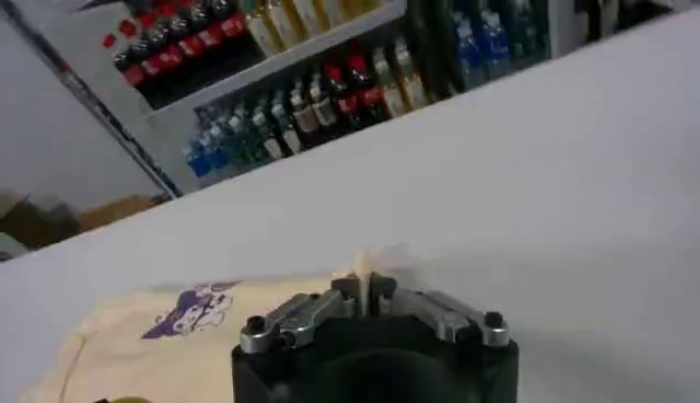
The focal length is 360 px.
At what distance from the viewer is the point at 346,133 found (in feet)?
4.011

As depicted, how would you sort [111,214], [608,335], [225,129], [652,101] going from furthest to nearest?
[111,214] → [225,129] → [652,101] → [608,335]

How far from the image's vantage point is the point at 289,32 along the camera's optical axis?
1.027m

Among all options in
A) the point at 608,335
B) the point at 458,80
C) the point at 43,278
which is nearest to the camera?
the point at 608,335

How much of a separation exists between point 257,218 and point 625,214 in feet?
0.944

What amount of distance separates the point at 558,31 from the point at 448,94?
311mm

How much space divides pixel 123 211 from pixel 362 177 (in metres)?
2.258

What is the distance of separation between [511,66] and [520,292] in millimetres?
1052

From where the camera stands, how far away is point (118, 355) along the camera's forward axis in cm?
28.6

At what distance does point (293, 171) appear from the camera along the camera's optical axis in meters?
0.385

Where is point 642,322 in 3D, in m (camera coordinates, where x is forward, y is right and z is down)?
(0.163, 0.132, 0.052)

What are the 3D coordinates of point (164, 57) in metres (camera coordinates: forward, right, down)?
(1.063, -0.562, -0.446)

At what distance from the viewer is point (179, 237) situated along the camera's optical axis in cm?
38.5

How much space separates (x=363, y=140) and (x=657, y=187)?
0.794 feet

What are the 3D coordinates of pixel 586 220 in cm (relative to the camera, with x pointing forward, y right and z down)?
(21.2, 13.7, 0.7)

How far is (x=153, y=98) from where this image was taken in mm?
1163

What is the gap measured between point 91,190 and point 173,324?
7.522ft

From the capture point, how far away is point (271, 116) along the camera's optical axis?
1210 millimetres

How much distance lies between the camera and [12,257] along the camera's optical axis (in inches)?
39.63

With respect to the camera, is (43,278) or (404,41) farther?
(404,41)

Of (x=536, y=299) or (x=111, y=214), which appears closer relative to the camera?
(x=536, y=299)

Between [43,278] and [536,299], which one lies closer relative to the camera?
[536,299]

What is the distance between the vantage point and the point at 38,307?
401mm
